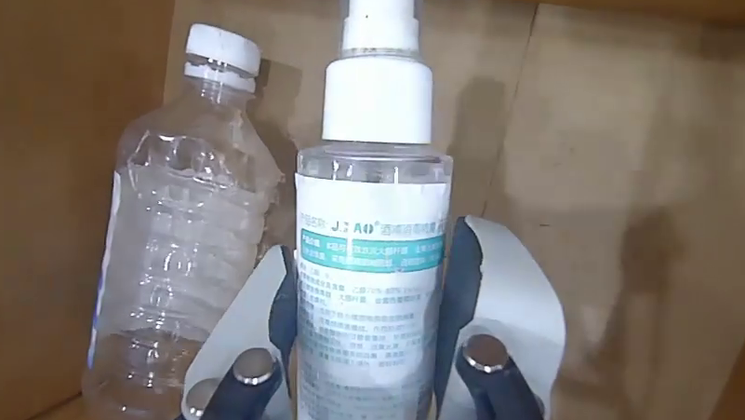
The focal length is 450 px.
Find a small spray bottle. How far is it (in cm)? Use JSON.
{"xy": [372, 191], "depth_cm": 9.7}
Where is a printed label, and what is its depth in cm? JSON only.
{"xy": [372, 242], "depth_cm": 9.9}
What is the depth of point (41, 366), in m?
0.202
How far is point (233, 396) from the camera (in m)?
0.079
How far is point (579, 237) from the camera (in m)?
0.187
